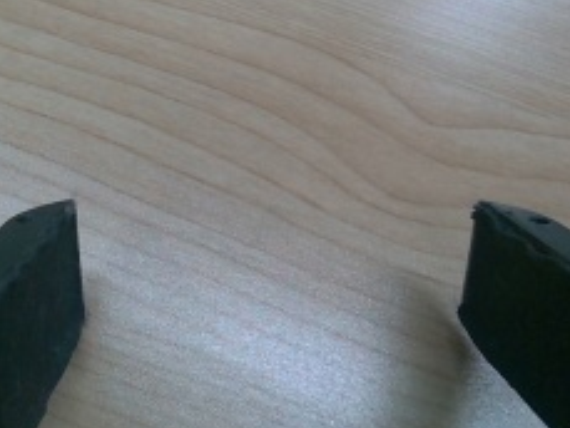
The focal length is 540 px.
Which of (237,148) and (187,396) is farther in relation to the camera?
(237,148)

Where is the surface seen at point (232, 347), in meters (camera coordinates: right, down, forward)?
(-0.010, 0.025, 0.103)

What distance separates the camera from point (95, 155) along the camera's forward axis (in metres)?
0.12

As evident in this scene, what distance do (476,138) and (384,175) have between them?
0.03m

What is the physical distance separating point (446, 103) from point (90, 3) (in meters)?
0.10

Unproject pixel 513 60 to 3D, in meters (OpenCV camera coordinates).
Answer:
(0.062, -0.042, 0.153)

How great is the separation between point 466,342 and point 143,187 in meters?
0.07

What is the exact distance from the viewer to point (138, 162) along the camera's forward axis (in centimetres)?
11.9

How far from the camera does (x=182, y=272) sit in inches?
4.27

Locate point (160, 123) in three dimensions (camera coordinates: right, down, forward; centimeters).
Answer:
(-3.0, -2.2, 12.6)

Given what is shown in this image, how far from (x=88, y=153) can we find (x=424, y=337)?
82mm

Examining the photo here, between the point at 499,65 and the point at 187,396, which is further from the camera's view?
the point at 499,65

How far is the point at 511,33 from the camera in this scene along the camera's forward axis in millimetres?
158

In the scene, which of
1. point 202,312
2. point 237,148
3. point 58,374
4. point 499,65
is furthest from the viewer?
point 499,65

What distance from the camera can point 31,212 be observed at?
0.265 ft

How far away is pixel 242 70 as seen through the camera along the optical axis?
137 millimetres

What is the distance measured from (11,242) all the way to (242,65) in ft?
0.28

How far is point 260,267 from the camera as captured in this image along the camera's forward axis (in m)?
0.11

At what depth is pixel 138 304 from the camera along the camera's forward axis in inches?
4.09

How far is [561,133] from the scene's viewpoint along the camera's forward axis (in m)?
0.14

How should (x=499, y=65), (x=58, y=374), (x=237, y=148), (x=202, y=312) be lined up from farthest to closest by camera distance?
(x=499, y=65), (x=237, y=148), (x=202, y=312), (x=58, y=374)

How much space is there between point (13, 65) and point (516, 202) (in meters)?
0.12

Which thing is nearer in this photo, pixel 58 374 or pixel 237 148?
pixel 58 374
